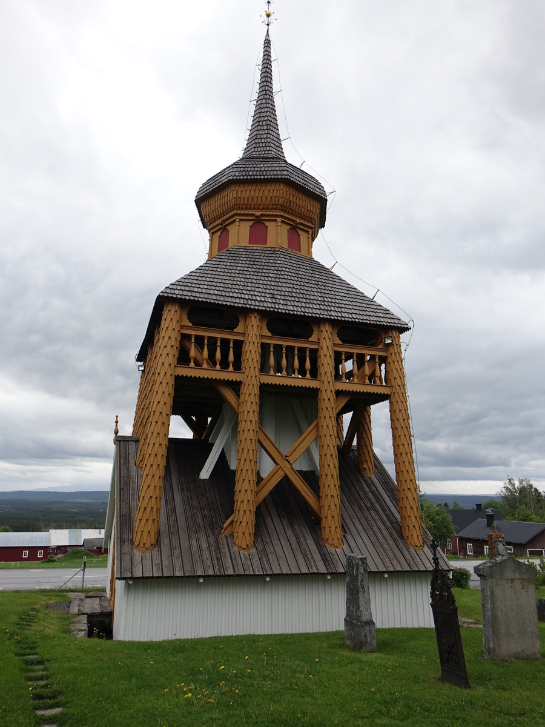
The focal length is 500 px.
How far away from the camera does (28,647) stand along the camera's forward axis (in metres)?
9.88

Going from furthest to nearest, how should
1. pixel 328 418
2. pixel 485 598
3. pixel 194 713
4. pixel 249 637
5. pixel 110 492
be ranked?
pixel 110 492
pixel 328 418
pixel 249 637
pixel 485 598
pixel 194 713

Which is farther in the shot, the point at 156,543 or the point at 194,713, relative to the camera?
the point at 156,543

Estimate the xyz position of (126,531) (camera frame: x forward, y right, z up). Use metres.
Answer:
(12.93, -3.75, -4.29)

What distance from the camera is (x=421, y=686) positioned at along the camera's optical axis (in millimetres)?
7367

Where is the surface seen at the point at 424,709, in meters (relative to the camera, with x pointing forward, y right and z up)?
(6.57, 1.98, -4.50)

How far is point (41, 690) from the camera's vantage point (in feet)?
23.6

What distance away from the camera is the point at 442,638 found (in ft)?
25.7

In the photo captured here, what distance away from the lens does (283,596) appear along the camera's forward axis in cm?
1312

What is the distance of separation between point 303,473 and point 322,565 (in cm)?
401

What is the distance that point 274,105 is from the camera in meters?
21.7

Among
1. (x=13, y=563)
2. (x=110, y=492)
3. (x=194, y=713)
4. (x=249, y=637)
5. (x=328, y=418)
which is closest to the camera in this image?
(x=194, y=713)

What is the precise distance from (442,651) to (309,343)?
362 inches

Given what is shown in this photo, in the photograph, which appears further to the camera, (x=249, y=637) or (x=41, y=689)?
(x=249, y=637)

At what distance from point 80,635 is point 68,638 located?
3.48ft

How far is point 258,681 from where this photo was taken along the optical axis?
25.7 ft

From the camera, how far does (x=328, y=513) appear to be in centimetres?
1424

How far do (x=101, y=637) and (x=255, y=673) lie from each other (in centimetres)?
760

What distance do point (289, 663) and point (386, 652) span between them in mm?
2148

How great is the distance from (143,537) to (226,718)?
661 cm

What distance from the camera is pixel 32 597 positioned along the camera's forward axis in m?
20.1

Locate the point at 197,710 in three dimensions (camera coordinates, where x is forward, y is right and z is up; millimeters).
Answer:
(6652, -994, -4577)

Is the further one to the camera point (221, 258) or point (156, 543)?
point (221, 258)
